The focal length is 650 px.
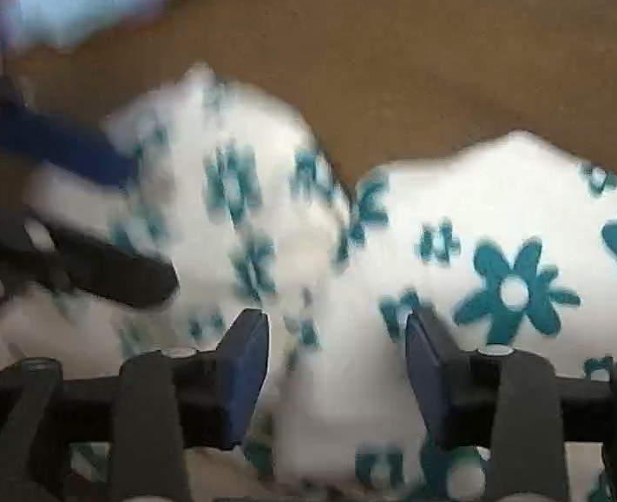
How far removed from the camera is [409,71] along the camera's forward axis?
1.145ft

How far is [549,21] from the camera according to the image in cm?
38.2

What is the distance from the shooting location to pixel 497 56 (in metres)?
0.360

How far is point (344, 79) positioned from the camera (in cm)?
34.4

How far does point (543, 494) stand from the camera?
62 mm

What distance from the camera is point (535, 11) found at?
15.19 inches

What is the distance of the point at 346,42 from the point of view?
361 millimetres

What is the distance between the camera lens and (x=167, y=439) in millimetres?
75

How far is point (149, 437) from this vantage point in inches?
2.95
